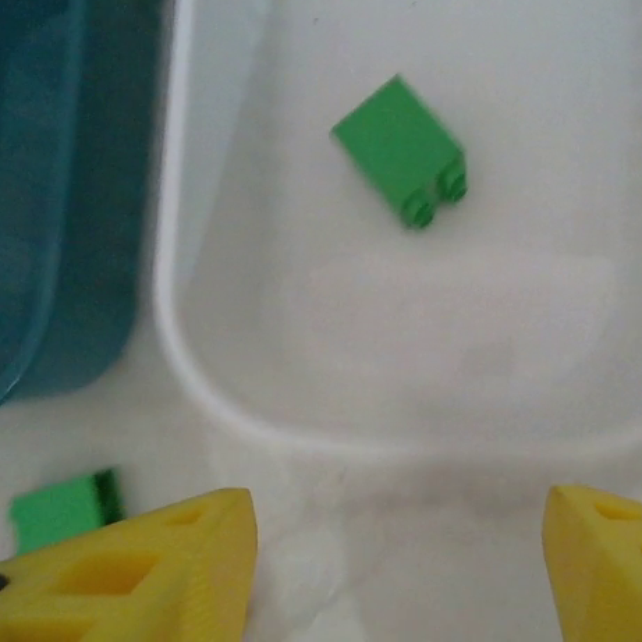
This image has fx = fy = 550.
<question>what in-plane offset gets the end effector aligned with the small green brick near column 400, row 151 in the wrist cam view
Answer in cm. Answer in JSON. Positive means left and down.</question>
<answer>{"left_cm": -0.2, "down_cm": -3.8}</answer>
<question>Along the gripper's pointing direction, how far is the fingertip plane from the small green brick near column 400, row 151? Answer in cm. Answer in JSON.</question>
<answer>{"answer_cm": 12.5}</answer>
